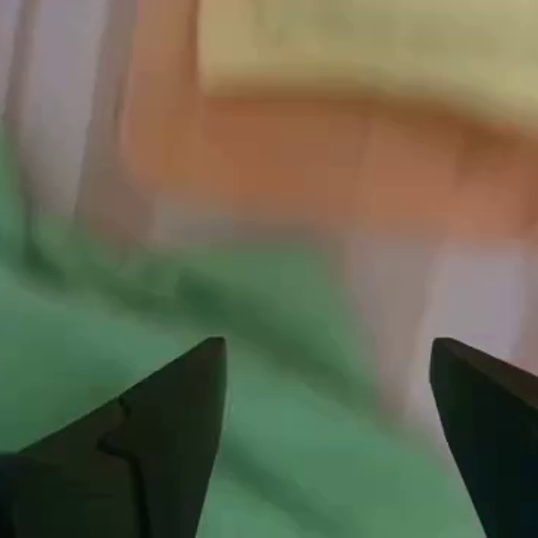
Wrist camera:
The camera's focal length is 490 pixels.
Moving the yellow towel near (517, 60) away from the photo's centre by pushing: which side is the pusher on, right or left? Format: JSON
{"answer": "left"}
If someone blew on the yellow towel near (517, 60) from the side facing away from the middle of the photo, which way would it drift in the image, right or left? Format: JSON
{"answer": "left"}
